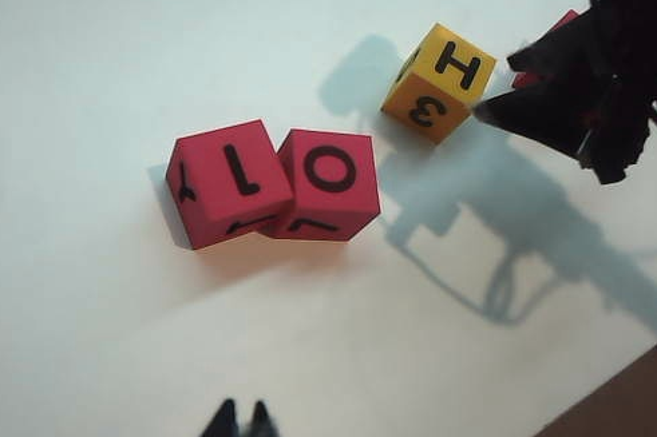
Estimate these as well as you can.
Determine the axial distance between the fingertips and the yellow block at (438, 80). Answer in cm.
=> Approx. 31.4 cm
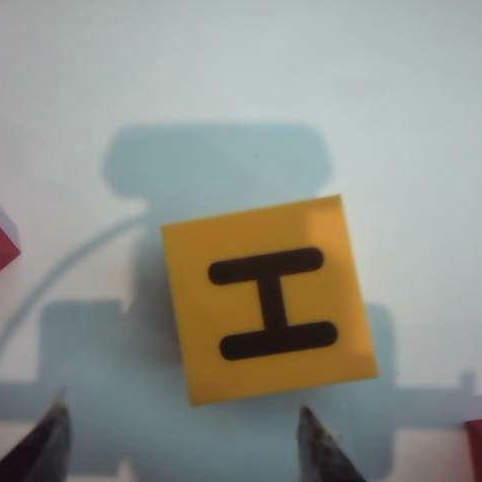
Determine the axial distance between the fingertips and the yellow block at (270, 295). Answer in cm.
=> Approx. 3.4 cm
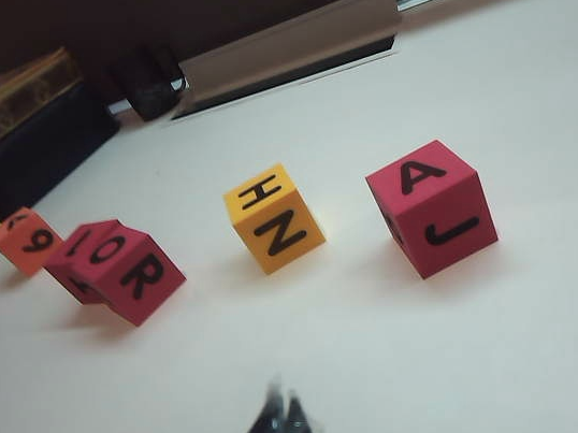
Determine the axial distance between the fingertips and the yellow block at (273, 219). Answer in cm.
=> Approx. 22.0 cm
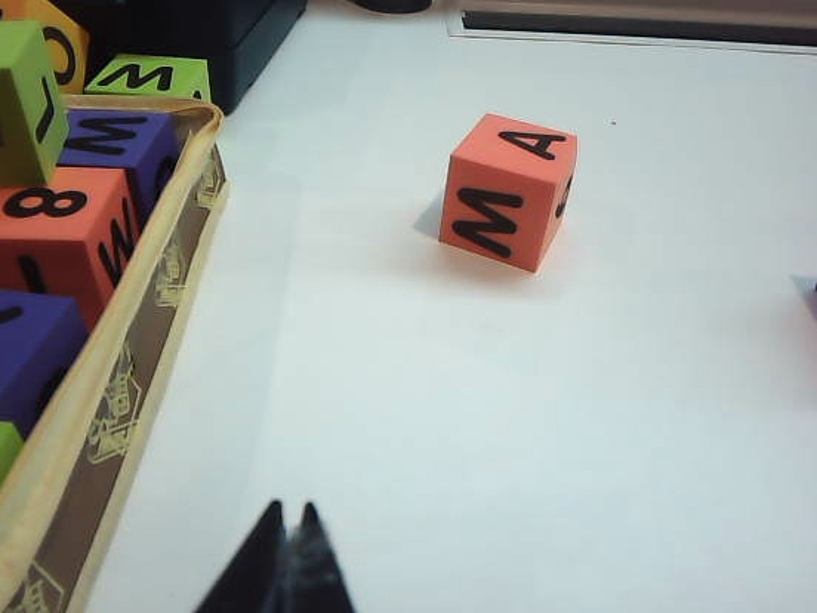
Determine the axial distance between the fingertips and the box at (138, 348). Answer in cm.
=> Approx. 13.0 cm
